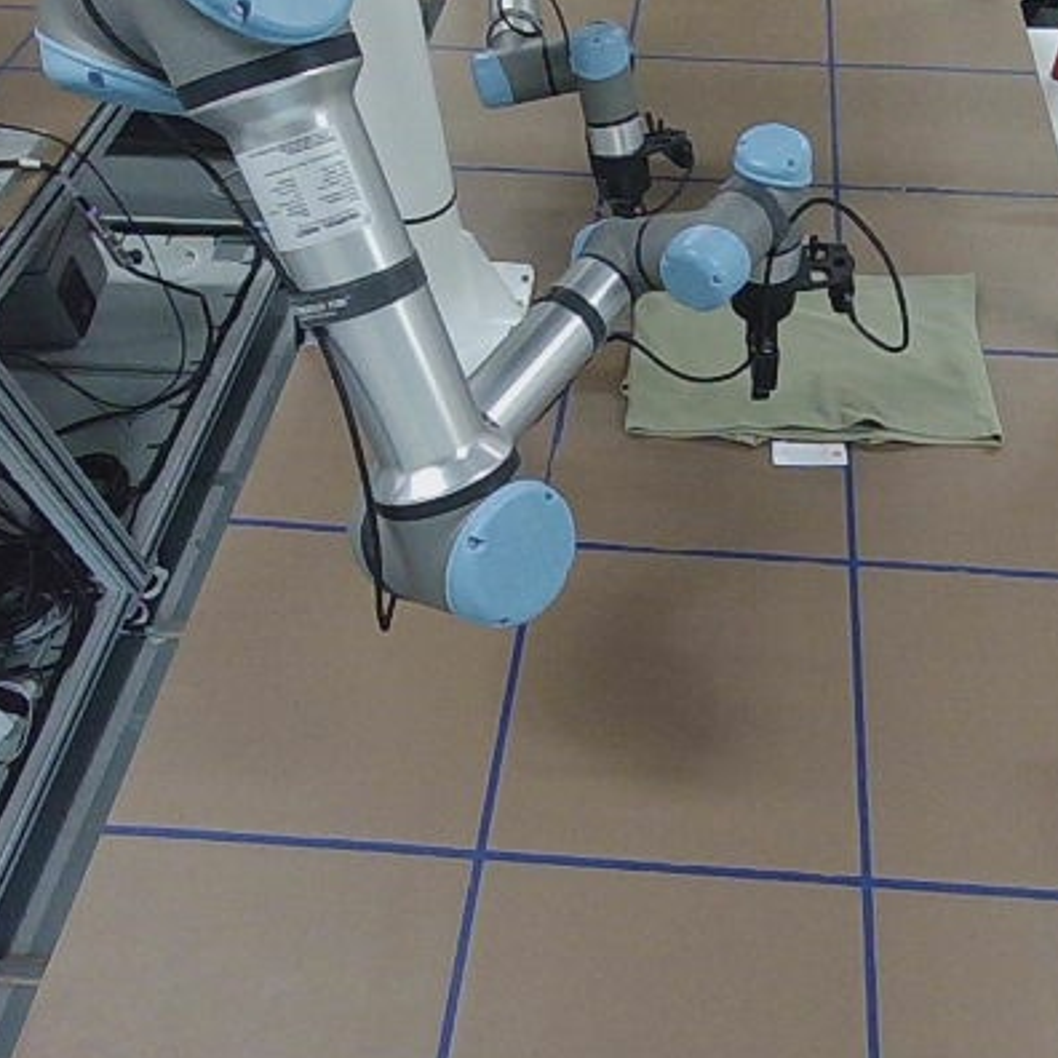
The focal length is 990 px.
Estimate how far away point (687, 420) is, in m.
1.36
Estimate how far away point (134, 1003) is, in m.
0.94
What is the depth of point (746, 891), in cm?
100.1
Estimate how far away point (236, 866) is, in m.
1.01
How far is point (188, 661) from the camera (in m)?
1.15
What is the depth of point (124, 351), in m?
2.50
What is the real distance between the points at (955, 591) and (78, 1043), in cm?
103.5
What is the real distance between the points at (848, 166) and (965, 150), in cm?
22.5
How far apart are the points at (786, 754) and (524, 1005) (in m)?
0.37
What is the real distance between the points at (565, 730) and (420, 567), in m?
0.41
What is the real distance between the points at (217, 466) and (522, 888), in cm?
179.1
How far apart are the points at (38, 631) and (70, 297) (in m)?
0.97
